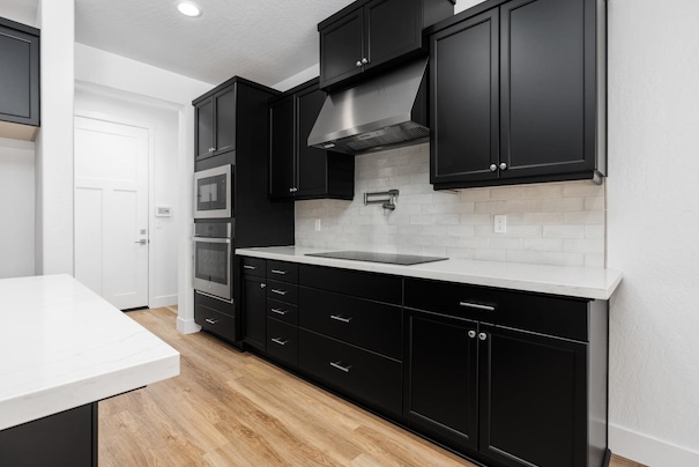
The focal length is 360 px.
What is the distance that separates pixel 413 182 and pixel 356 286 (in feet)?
3.22

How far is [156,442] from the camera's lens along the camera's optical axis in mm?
1987

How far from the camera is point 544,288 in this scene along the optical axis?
150cm

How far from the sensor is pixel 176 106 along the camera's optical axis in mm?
3969

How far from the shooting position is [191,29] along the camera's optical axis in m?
2.98

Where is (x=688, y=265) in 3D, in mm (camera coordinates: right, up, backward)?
(1609, -151, -1729)

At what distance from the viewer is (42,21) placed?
2.46 metres

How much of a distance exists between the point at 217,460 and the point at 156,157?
444 cm

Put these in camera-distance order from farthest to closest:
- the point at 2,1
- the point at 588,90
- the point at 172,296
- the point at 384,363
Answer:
1. the point at 172,296
2. the point at 2,1
3. the point at 384,363
4. the point at 588,90

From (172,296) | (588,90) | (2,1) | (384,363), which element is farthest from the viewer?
(172,296)

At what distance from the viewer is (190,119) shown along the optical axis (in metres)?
3.99

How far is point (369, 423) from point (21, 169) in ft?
10.3

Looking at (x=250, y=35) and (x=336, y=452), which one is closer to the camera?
(x=336, y=452)

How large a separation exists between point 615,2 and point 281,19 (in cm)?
218

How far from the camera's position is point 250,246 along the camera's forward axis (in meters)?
3.48

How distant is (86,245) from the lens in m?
4.54

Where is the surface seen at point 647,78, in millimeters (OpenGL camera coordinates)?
(1487, 775, -1822)

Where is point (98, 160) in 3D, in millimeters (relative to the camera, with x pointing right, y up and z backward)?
(-3170, 927, -4622)

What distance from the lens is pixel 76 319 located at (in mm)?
916

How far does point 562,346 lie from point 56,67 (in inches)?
134

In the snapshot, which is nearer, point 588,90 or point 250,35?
point 588,90

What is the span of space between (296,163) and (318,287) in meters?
1.28

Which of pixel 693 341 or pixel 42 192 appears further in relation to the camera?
pixel 42 192
